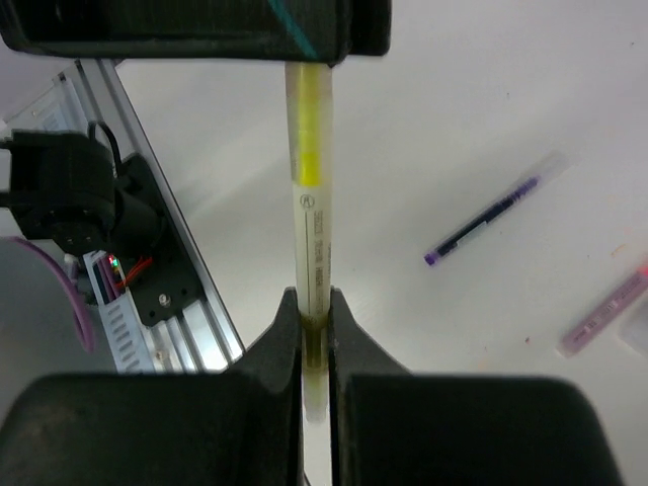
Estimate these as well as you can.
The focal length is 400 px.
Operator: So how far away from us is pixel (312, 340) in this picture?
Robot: Around 9.7 cm
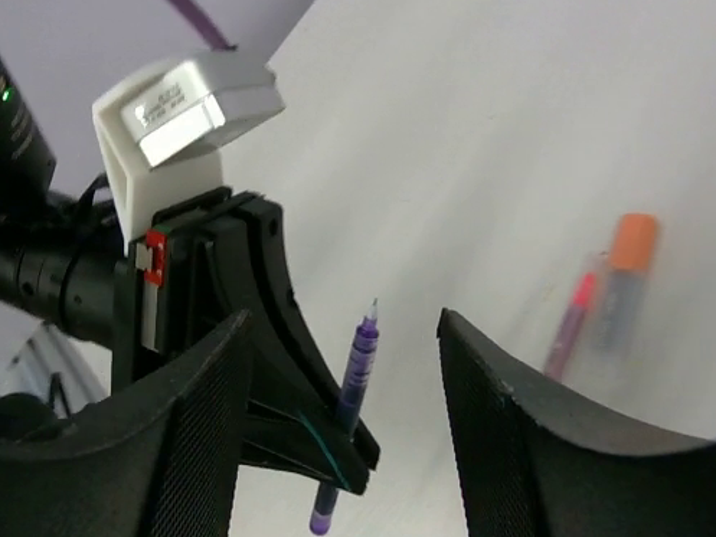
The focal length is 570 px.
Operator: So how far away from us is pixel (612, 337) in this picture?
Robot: Around 34.8 cm
